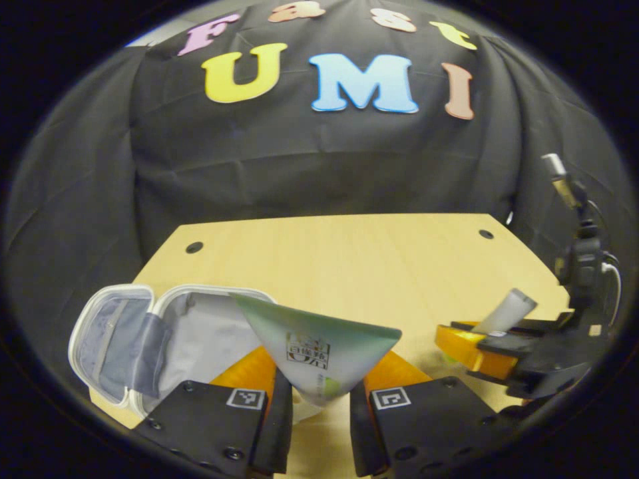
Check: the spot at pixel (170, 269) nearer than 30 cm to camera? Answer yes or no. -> No.
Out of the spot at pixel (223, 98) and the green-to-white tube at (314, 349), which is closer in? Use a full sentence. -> Measured from the camera, the closer of the spot at pixel (223, 98) and the green-to-white tube at (314, 349) is the green-to-white tube at (314, 349).
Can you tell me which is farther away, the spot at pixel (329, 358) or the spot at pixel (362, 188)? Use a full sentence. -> When the spot at pixel (329, 358) and the spot at pixel (362, 188) are compared by camera distance, the farther is the spot at pixel (362, 188).
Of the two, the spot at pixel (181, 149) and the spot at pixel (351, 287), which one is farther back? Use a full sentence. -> Between the spot at pixel (181, 149) and the spot at pixel (351, 287), the one lying at greater depth is the spot at pixel (181, 149).
